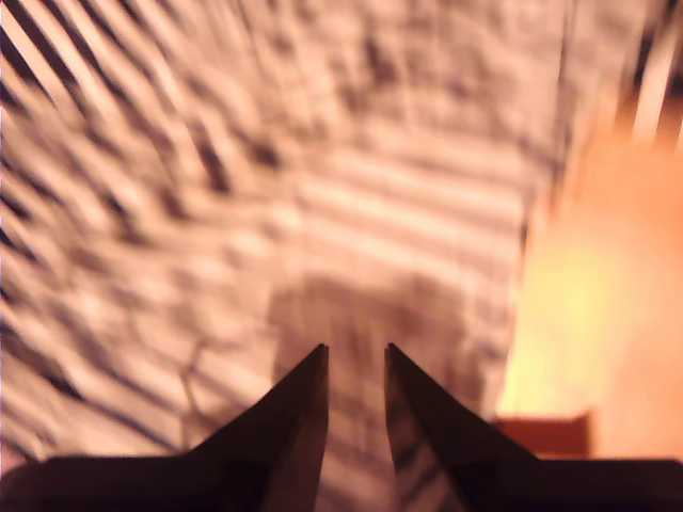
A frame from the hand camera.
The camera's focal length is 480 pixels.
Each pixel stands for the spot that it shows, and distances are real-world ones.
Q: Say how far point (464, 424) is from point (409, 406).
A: around 1.2 centimetres
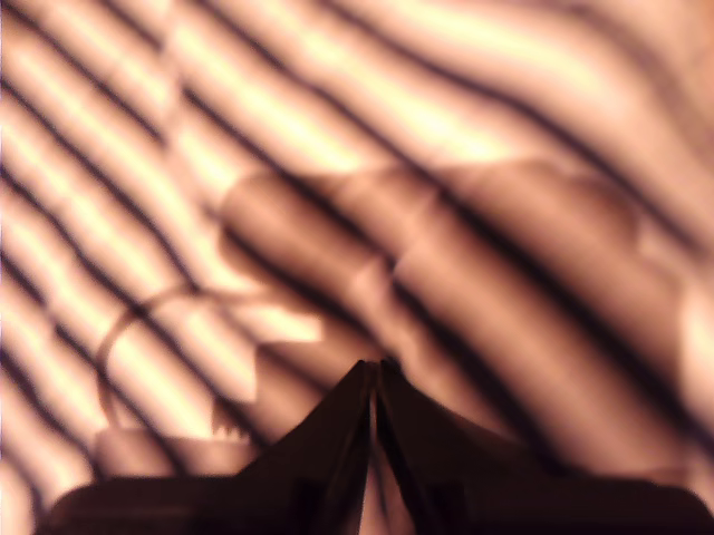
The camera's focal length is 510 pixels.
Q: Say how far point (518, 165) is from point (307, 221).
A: around 5.8 centimetres
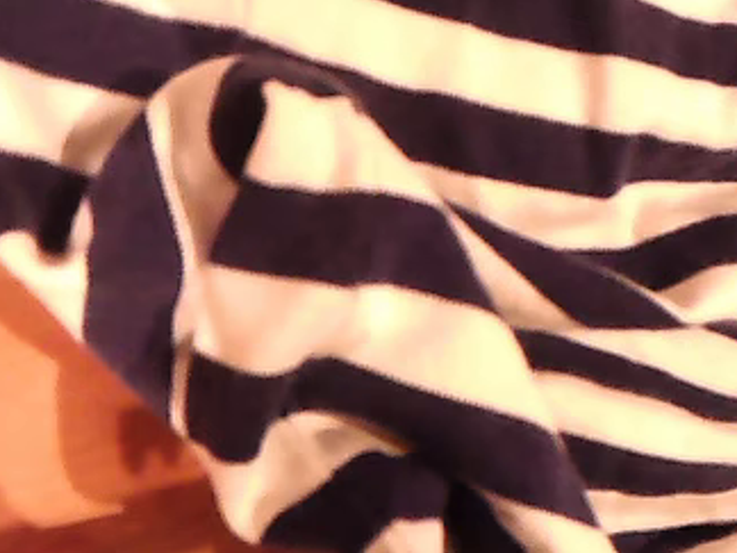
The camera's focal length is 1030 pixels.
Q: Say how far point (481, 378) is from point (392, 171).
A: around 2.9 centimetres
